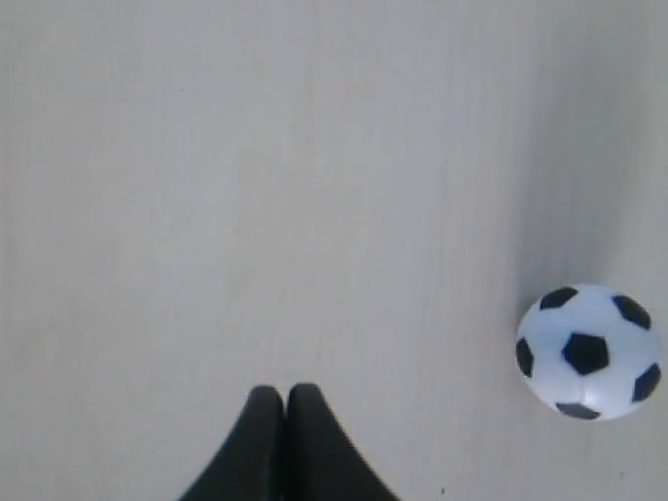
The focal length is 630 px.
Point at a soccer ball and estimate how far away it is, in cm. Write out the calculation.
Location: (588, 350)
Endpoints: (585, 419), (592, 284)
Apparent size = sqrt((592 - 585)**2 + (419 - 284)**2) = 135 px
Actual size ~ 3.3 cm
Distance from the camera = focal length * actual size / apparent size = 630 * 3.3 / 135 = 15.4 cm
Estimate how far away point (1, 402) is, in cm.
16.4
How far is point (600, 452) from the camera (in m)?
0.189
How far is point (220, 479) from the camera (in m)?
0.083
